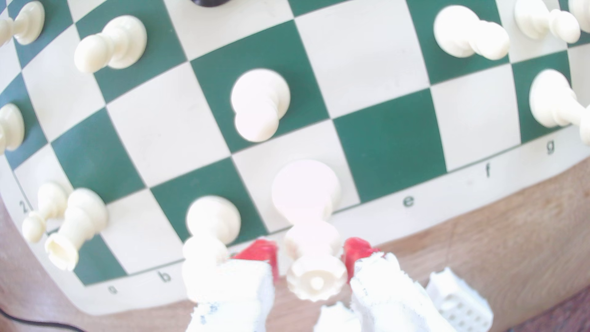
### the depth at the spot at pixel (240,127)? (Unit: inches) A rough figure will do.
4in.

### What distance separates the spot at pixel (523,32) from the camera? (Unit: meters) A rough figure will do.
0.11m.

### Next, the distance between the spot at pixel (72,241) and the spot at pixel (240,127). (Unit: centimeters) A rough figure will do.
8cm.

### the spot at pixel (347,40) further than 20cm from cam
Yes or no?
No.

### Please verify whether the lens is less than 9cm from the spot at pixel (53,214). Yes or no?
No.

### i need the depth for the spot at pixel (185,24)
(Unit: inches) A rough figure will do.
4in.

